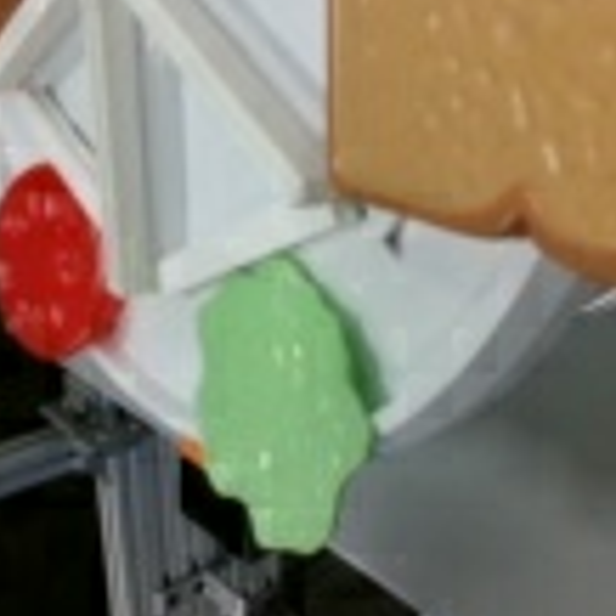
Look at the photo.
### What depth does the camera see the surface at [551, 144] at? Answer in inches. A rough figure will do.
5 in.

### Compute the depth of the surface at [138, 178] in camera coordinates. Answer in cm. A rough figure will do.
23 cm.

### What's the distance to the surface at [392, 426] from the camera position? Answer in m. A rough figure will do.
0.18 m.

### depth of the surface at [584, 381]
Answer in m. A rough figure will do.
0.26 m.

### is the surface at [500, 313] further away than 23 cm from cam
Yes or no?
No.

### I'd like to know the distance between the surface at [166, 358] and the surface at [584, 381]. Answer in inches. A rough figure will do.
5 in.

